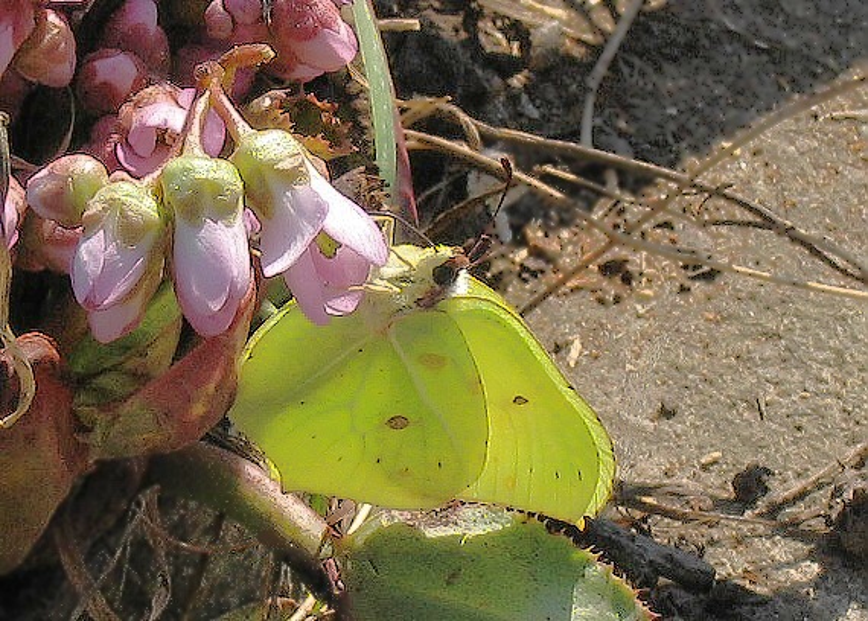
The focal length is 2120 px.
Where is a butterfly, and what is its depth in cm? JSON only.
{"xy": [424, 401], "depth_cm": 25.0}
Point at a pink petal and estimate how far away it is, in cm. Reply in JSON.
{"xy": [210, 273], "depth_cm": 20.0}
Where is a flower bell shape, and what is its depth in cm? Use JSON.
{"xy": [305, 221], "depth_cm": 20.5}
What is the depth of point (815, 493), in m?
0.313
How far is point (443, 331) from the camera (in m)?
0.248
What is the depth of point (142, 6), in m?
0.245
